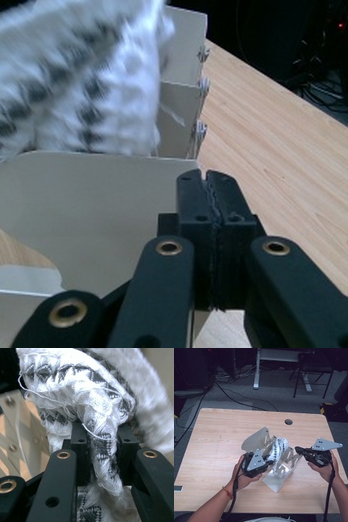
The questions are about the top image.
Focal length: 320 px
**Quick one: the surface at (36, 279) or the cloth at (38, 87), which is farther out from the camera?**
the surface at (36, 279)

**Does the surface at (248, 28) appear deeper in the image than the surface at (22, 174)? Answer yes or no.**
yes

**Camera-to-surface at (296, 295) range? Round it. Say it as you would aloud.**
five centimetres

**What's the distance to the surface at (45, 193) from the camera position? Round it. Say it as you would aloud.**
twelve centimetres

**The surface at (250, 224) is how far from the camera? Round it. Say it as you would aloud.**
eight centimetres

